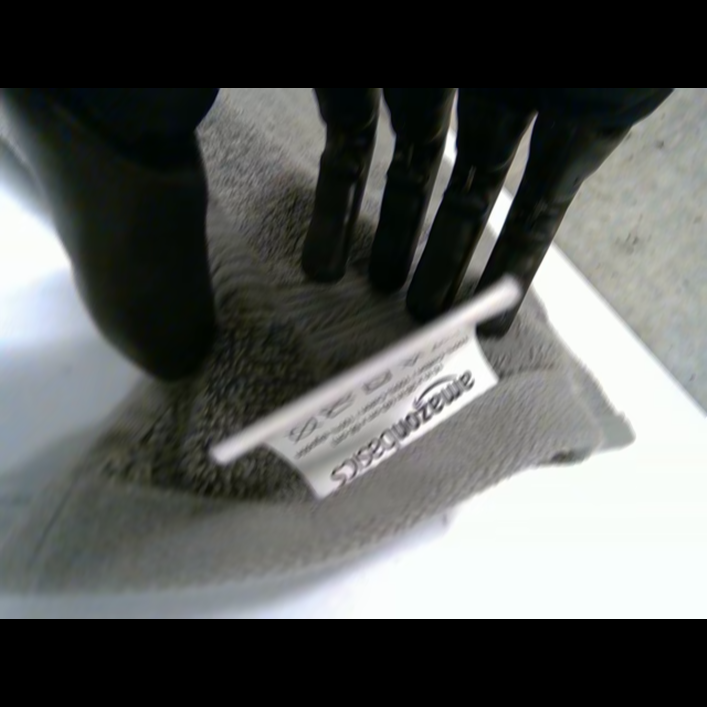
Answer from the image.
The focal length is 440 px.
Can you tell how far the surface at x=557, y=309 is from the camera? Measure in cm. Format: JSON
{"result_cm": 51.9}
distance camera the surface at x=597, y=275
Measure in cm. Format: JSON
{"result_cm": 61.4}
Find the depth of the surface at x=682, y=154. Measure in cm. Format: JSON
{"result_cm": 53.6}
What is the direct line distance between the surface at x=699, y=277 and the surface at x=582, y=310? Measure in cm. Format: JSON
{"result_cm": 15.4}
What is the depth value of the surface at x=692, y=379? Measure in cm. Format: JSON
{"result_cm": 57.2}
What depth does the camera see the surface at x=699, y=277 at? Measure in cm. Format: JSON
{"result_cm": 54.8}
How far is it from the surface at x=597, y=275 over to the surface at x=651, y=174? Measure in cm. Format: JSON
{"result_cm": 13.9}
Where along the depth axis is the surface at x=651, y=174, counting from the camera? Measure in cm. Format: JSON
{"result_cm": 55.7}
